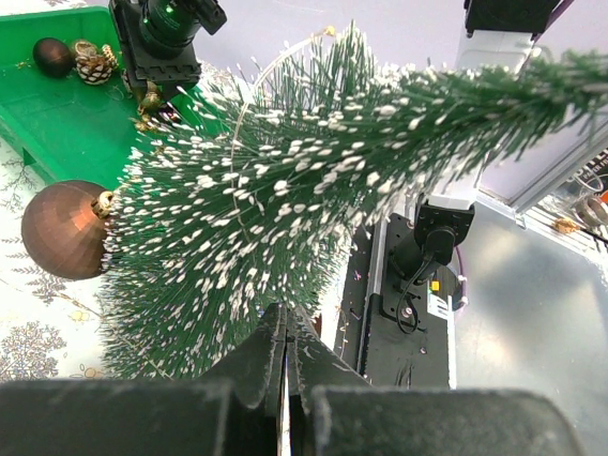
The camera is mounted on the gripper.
Operator: From this photo, how wide is the pinecone at (94, 70) in centimeters? Leave out the unit.
Robot: 4.6
Operator: i need the depth for the copper ball ornament at (51, 56)
In centimeters, please. Leave out the unit.
Robot: 54.1
Operator: Say the depth of the tree at (339, 165). In centimeters, please. Leave out the unit.
Robot: 12.4
